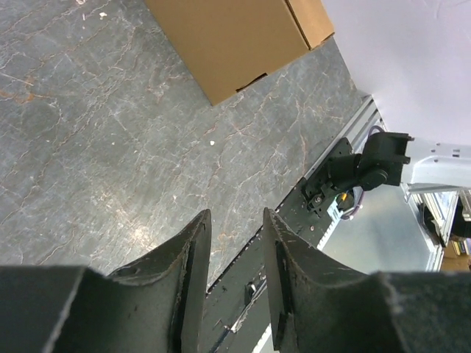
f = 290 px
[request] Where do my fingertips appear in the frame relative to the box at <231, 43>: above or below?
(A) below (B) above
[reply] A
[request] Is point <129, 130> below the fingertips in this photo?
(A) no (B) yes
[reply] A
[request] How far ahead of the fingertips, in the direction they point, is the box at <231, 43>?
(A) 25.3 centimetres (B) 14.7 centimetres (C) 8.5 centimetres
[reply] A
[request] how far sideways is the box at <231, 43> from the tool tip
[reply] left 0.6 centimetres
